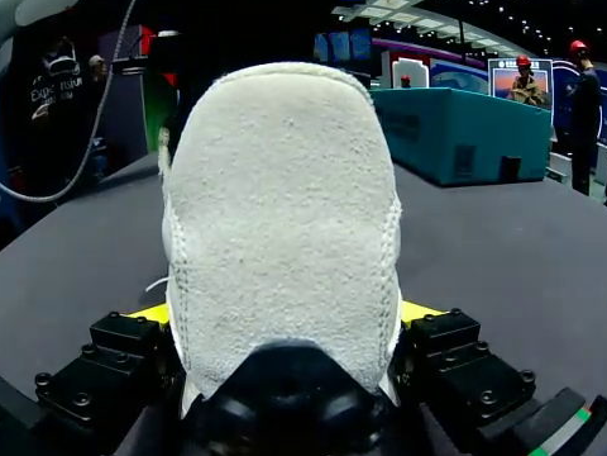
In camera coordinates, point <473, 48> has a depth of 5.4 metres.
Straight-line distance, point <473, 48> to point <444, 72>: 1.7 metres.
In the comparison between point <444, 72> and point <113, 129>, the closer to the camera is point <113, 129>.
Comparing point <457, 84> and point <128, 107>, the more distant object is point <457, 84>.
